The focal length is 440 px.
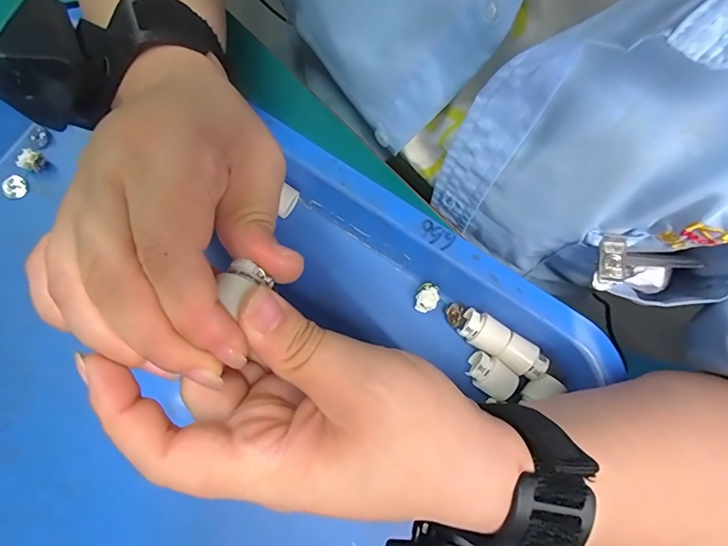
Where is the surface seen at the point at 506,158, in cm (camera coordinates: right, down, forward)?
(7.0, -5.6, 21.8)

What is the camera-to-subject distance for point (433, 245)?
0.838 feet

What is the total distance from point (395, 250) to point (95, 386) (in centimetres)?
18.5

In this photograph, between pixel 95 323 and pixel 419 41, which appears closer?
pixel 95 323

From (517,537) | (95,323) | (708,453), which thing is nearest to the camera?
(95,323)

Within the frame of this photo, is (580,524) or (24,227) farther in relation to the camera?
(24,227)

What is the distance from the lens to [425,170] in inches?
10.60

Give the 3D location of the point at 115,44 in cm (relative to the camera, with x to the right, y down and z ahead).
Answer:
(-11.0, -10.1, 18.7)

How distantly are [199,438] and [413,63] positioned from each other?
7.67 inches

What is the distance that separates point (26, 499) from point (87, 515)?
36mm

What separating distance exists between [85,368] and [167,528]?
0.179 m

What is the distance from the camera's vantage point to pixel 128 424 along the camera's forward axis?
5.02 inches

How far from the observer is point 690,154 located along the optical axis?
17.9 centimetres

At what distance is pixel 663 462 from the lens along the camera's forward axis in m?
0.176

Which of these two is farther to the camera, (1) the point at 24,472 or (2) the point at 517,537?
(1) the point at 24,472

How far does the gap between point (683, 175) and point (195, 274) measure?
0.632ft

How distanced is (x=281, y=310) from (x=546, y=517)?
11.4 cm

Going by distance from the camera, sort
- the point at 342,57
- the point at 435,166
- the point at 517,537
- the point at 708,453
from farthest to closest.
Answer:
the point at 435,166, the point at 342,57, the point at 708,453, the point at 517,537

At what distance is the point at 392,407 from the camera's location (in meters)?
0.133

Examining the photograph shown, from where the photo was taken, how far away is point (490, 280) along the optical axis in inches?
9.93

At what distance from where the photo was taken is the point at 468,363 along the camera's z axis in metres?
0.280

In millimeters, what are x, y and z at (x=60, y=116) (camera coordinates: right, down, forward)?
(-126, -65, 174)

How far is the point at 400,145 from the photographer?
10.38 inches
